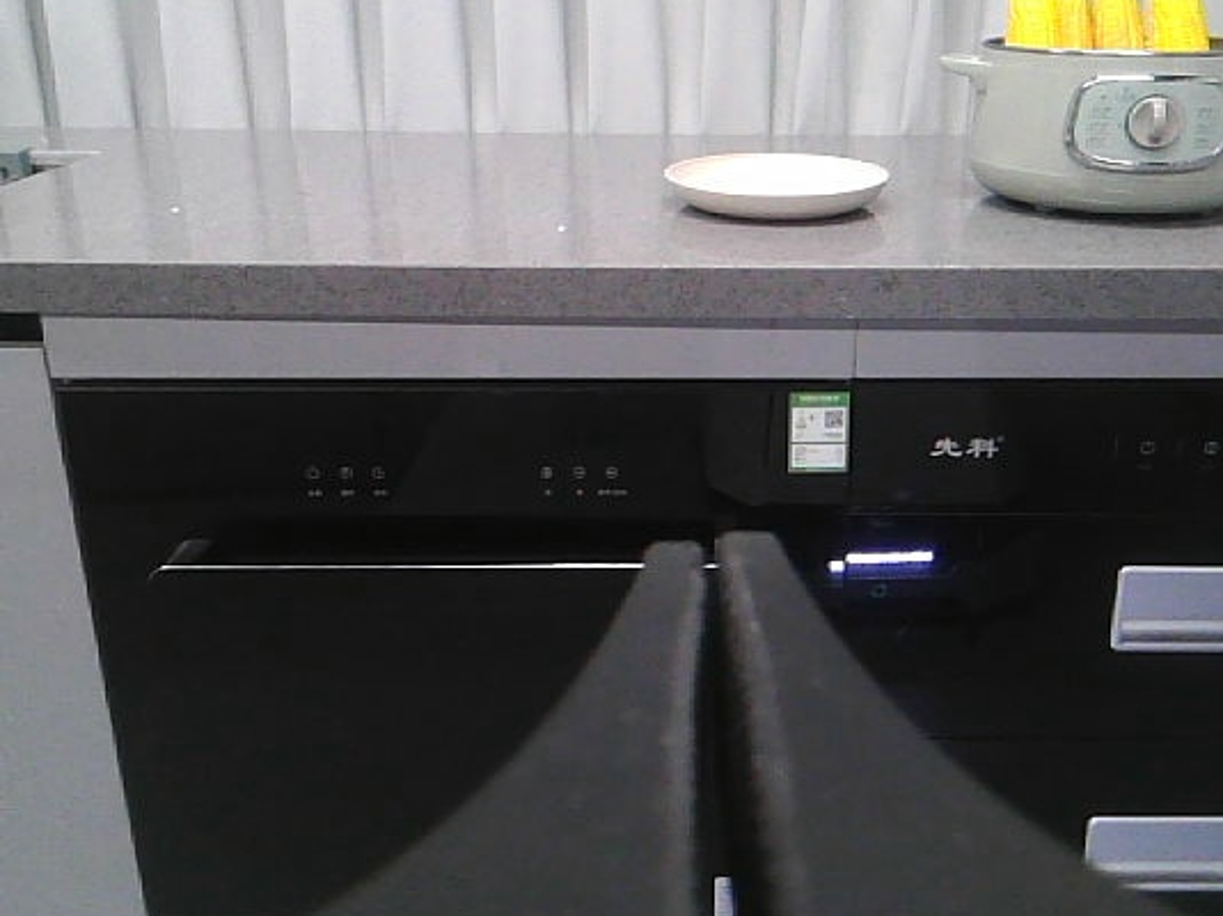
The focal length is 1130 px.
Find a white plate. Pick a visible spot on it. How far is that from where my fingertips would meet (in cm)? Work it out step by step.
Where the fingertips would meet: pixel (707, 615), depth: about 12.0 cm
White plate: pixel (715, 193), depth: about 91.8 cm
Forward = object depth - fingertip depth = 91.8 - 12.0 = 79.8 cm
Right of the fingertips: about 0.8 cm
Down from the fingertips: about -14.3 cm
Straight-line distance = sqrt(forward^2 + right^2 + down^2) = sqrt(79.8^2 + 0.8^2 + (-14.3)^2) = 81.1 cm
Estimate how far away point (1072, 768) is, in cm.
93.8
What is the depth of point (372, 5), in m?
1.38
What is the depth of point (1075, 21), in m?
1.02
